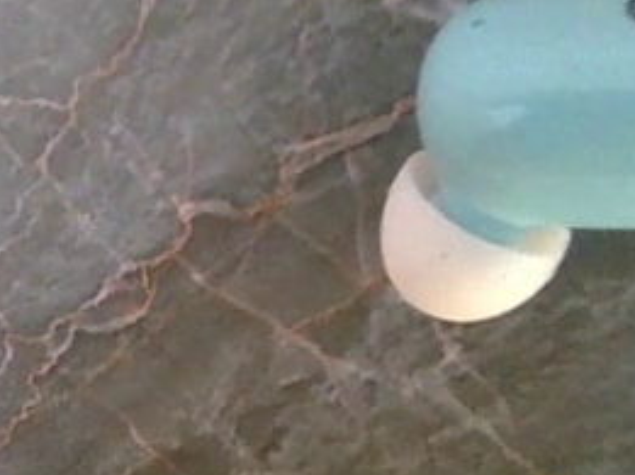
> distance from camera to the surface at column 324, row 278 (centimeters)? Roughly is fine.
About 8 centimeters
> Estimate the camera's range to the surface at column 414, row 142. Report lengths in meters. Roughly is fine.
About 0.07 meters
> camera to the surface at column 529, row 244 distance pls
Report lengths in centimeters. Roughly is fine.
About 7 centimeters
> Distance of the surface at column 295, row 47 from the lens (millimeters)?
About 74 millimeters
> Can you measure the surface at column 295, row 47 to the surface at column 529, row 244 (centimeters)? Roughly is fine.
About 2 centimeters
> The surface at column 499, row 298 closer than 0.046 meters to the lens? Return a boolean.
False
